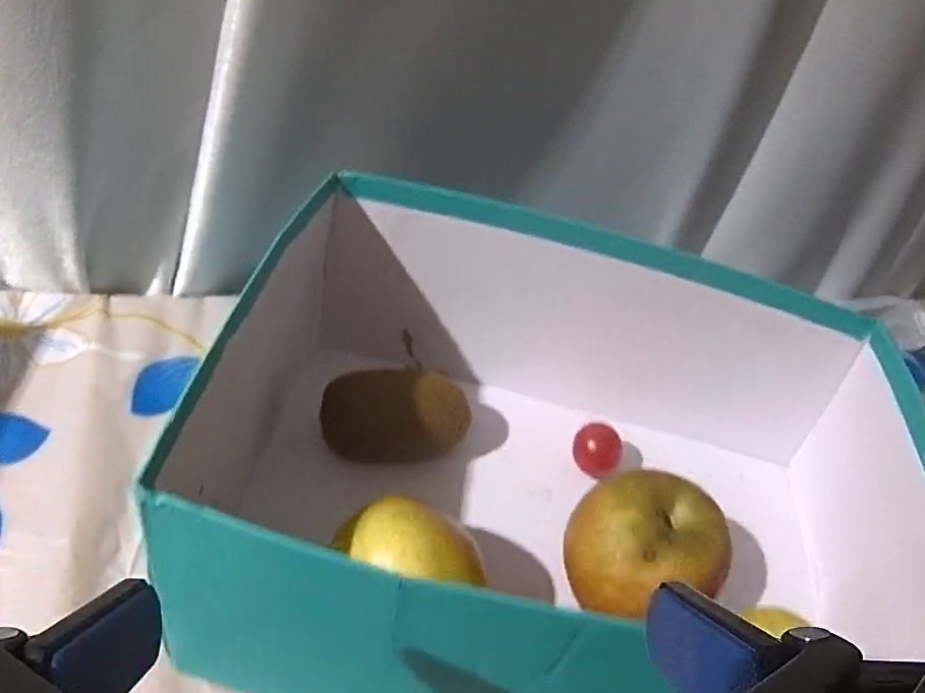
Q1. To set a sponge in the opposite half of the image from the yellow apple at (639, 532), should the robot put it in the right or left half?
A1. left

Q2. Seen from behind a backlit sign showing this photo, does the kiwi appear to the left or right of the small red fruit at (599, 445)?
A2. right

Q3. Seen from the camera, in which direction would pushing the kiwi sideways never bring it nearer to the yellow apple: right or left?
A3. left

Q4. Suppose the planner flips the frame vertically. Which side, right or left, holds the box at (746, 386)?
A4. right

